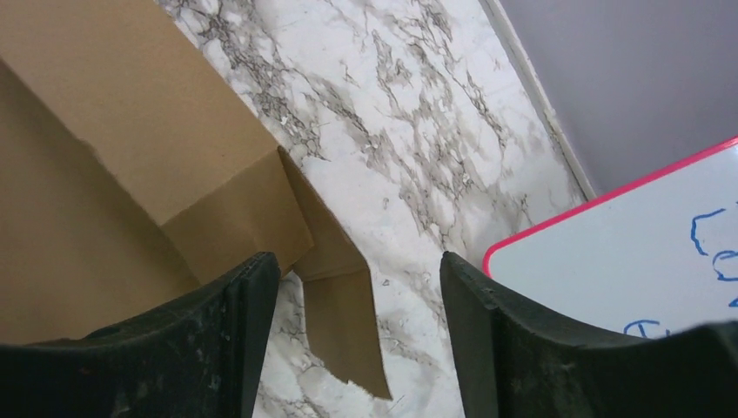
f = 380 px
Because of the cardboard at (155, 187), which side of the frame is the risky lane, left or right?
Answer:
left
Is the pixel column number of the cardboard at (155, 187) higher than that of the image's centre column?
Answer:
no
